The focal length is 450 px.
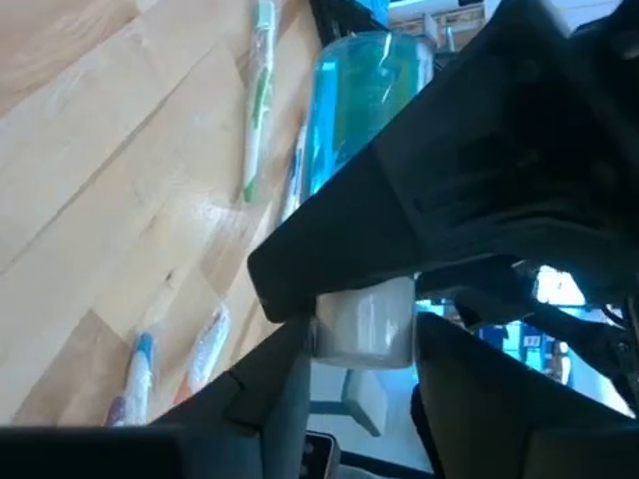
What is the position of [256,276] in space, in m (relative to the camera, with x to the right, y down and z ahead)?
(-0.014, 0.008, 0.100)

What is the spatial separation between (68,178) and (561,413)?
8.74 inches

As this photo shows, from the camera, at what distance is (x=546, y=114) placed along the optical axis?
8.6 centimetres

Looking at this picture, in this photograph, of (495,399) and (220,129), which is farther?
(220,129)

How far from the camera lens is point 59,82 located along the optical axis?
21.1 cm

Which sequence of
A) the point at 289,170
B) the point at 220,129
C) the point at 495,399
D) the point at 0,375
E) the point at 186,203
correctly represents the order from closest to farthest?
the point at 495,399 → the point at 0,375 → the point at 186,203 → the point at 220,129 → the point at 289,170

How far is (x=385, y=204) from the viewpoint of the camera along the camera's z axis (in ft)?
0.310

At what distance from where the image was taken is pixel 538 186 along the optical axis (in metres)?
0.088

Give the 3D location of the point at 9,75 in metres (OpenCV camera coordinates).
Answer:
(-0.130, -0.068, 0.189)

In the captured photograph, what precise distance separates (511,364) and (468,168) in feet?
0.129

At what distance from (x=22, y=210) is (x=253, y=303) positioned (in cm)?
20.0

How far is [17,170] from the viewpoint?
190 millimetres

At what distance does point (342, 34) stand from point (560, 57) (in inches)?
20.48

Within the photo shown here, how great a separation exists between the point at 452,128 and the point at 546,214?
1.01 inches

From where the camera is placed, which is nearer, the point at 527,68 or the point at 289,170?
the point at 527,68

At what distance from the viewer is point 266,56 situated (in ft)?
1.334

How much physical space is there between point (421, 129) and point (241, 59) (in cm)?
31.0

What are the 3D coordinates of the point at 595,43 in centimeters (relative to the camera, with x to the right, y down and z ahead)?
(5.2, -3.7, 8.4)

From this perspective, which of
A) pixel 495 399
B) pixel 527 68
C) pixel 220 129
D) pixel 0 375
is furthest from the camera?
pixel 220 129

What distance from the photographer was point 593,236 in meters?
0.082

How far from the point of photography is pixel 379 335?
0.313 ft

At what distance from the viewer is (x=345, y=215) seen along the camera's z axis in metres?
0.097
